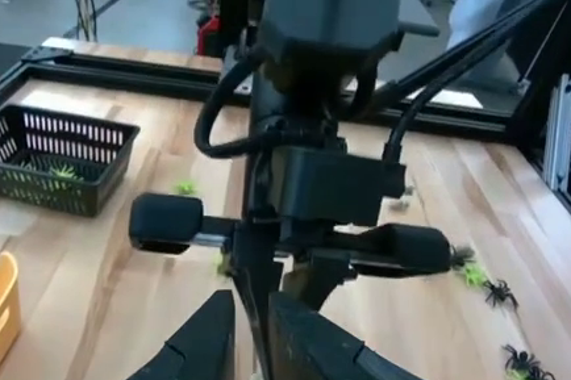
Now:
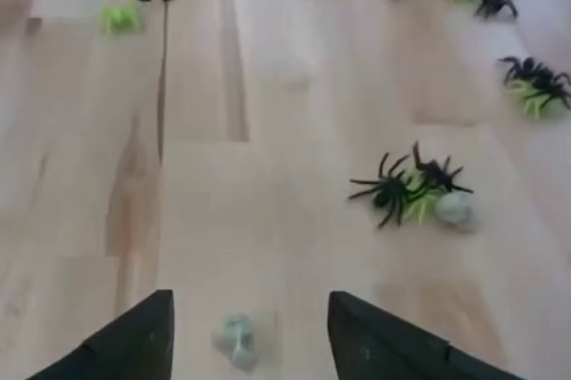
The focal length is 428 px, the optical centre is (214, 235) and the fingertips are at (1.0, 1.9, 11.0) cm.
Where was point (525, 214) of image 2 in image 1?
out of view
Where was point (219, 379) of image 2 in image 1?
out of view
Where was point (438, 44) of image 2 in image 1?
[457, 323]
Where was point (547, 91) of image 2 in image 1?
out of view
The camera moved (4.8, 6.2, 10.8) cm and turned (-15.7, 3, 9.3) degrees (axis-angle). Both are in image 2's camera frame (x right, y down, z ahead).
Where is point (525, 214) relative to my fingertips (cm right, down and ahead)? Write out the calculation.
Match in image 1: out of view, so can't triangulate
Depth: about 19.2 cm
Right of the camera: about 14.2 cm
Down from the camera: about -0.9 cm
Offset = (right, down, depth) - fingertips = (14.2, -0.9, 19.2) - (1.0, 1.9, 11.0) = (13.2, -2.8, 8.2) cm
If I closed now, would that point be between the fingertips? no
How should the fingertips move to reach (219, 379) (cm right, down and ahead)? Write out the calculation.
Match in image 1: out of view, so can't triangulate
Depth: about 15.0 cm
Right of the camera = (x - centre x) * depth / focal length = (219 - 214) * 15.0 / 428 = 0.2 cm
Down from the camera = (y - centre y) * depth / focal length = (379 - 235) * 15.0 / 428 = 5.0 cm
Offset = (right, down, depth) - fingertips = (0.2, 5.0, 15.0) - (1.0, 1.9, 11.0) = (-0.8, 3.1, 4.0) cm
If I closed now, would that point be between the fingertips? no
